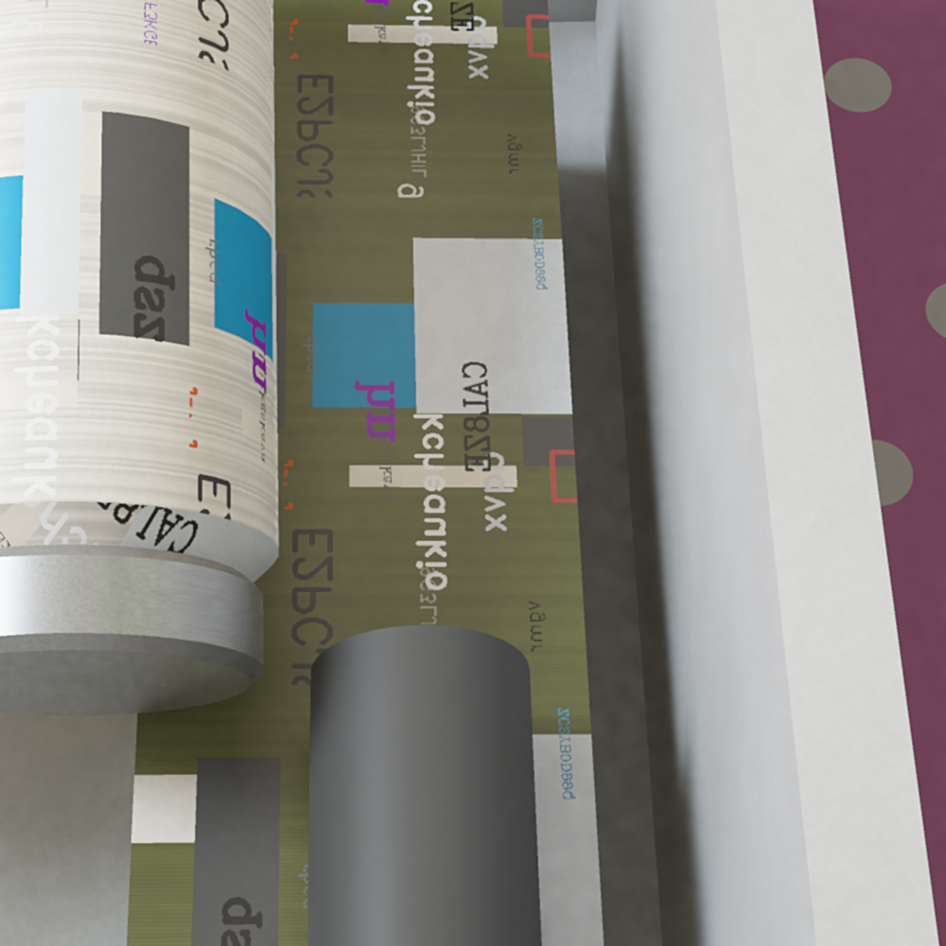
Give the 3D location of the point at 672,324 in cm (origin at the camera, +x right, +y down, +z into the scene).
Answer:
(3.3, -2.5, 36.0)

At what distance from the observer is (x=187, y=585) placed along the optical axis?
1.002ft

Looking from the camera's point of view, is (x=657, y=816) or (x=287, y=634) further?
(x=657, y=816)

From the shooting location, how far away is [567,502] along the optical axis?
36.9 cm

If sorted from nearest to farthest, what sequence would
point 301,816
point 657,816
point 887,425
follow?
1. point 301,816
2. point 657,816
3. point 887,425

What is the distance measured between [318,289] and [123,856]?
0.379 feet

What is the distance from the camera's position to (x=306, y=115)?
1.329 ft

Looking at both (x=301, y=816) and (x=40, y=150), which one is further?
(x=301, y=816)

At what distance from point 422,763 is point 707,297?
0.079m

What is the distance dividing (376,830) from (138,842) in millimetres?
50

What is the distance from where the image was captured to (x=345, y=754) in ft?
1.030

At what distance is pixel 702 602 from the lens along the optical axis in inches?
12.92

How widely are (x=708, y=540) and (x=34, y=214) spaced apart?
109 mm

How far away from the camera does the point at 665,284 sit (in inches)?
14.53

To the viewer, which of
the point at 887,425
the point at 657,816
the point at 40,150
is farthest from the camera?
the point at 887,425

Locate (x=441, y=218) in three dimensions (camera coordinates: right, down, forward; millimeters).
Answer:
(-6, -46, 396)

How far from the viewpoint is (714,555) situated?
12.28 inches

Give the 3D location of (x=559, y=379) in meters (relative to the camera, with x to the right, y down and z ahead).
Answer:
(0.015, -0.016, 0.381)

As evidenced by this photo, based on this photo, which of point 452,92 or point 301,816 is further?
point 452,92

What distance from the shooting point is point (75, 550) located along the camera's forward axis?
300mm

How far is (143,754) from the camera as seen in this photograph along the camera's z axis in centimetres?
34.3

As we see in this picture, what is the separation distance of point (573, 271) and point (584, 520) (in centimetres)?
6.1

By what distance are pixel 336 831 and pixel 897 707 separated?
0.313 ft
